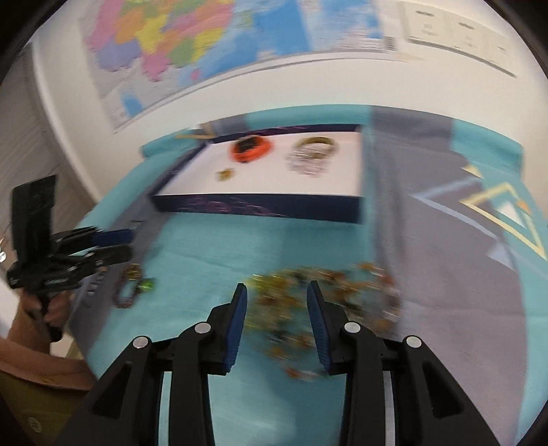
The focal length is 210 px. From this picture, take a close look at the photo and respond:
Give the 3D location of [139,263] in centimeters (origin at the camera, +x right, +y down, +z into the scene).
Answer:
(-17.3, 3.4, 22.6)

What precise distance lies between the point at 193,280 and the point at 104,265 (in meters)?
0.099

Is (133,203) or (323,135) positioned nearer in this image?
(323,135)

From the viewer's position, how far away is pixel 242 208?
0.226m

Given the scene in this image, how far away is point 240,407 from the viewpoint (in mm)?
105

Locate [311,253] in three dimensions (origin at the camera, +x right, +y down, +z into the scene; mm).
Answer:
(31, 14, 179)

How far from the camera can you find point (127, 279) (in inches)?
8.34

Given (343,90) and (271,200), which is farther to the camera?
(343,90)

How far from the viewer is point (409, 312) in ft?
0.392

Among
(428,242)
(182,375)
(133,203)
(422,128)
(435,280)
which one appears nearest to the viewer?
(182,375)

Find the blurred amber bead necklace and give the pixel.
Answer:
(345, 286)

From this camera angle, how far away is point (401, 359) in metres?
0.060

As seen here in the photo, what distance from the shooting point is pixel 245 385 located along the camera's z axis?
116mm

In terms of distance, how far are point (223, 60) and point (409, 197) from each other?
1.447ft

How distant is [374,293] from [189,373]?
13.2 cm

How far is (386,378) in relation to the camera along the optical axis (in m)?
0.096

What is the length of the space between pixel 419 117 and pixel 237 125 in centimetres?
37.9

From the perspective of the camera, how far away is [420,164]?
0.737ft
